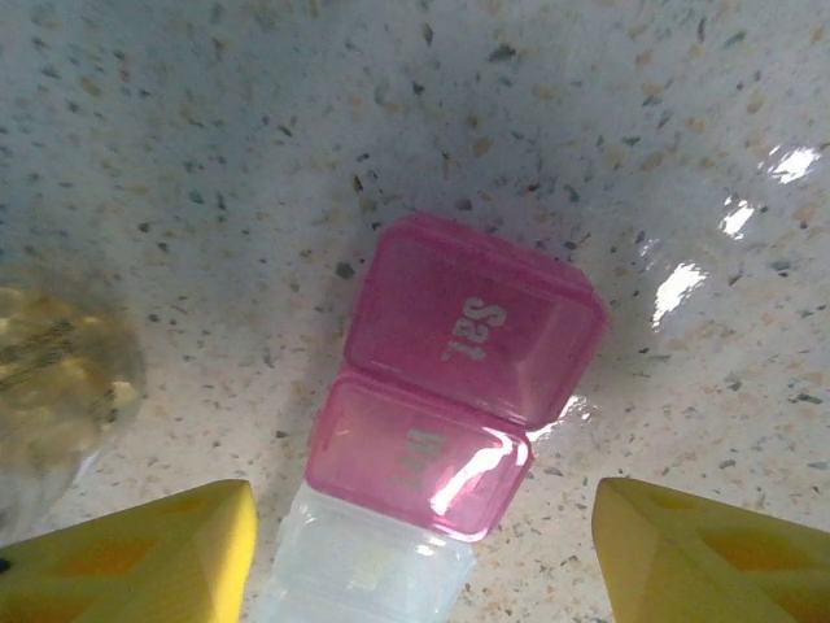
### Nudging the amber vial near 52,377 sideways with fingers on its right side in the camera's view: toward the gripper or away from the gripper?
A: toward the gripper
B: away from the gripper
B

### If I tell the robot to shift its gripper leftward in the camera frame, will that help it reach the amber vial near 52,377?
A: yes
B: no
A

